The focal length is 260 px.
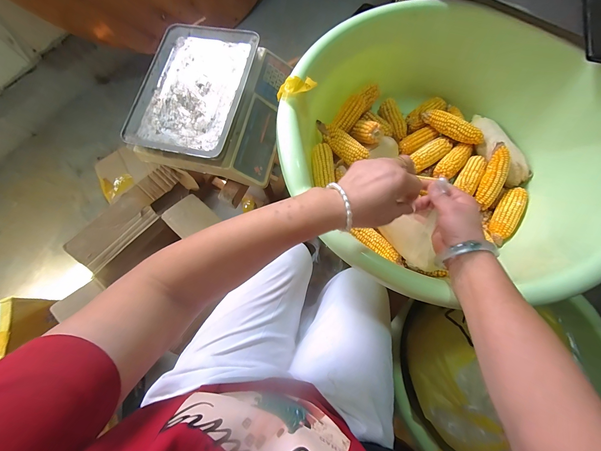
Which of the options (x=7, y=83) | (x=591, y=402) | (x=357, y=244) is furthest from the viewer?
(x=7, y=83)

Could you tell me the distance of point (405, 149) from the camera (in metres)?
0.61

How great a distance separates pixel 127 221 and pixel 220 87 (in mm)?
408

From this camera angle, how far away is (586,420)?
19.6 centimetres

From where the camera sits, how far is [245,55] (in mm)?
602

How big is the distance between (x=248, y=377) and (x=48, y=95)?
1.50 metres

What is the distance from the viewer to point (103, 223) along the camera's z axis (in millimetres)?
643

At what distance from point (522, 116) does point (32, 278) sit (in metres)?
1.67

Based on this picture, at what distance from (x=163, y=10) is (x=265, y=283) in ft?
4.09

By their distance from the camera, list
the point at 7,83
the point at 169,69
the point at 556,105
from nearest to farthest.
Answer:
the point at 556,105 → the point at 169,69 → the point at 7,83

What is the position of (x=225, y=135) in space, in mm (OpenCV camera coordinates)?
(-156, -187, 543)

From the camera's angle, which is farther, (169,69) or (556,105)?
(169,69)

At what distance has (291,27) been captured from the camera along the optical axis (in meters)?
1.37

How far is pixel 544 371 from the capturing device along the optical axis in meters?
0.23

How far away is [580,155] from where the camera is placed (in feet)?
1.56

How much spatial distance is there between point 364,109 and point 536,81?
0.33 m

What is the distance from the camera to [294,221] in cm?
26.8

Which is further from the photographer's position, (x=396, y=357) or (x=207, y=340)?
(x=396, y=357)

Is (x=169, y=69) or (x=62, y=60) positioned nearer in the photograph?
(x=169, y=69)

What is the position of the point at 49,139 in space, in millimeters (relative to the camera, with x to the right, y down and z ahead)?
(-1122, -385, 1172)

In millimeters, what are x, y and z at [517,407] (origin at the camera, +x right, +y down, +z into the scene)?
(196, 163, 234)

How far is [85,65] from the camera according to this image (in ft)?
3.71

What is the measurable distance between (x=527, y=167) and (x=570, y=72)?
0.577ft
